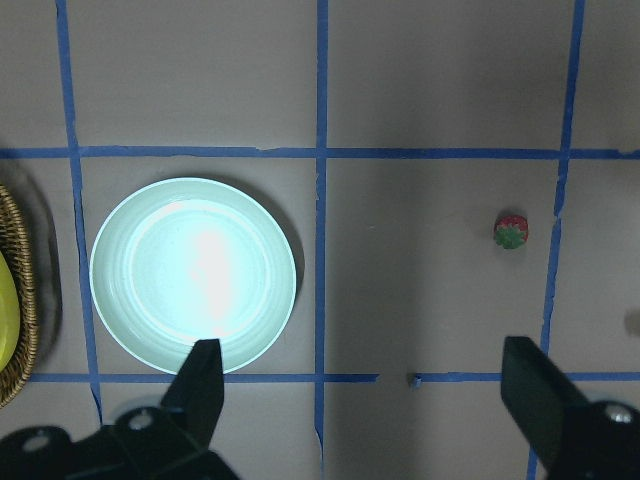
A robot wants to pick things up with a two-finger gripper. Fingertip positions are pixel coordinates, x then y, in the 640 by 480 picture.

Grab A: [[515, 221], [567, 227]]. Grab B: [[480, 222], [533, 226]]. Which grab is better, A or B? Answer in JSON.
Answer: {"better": "B", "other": "finger_hits_object"}

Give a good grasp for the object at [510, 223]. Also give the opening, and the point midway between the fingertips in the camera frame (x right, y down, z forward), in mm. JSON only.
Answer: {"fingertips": [[494, 253], [519, 205]], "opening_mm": 53, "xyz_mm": [177, -8, 464]}

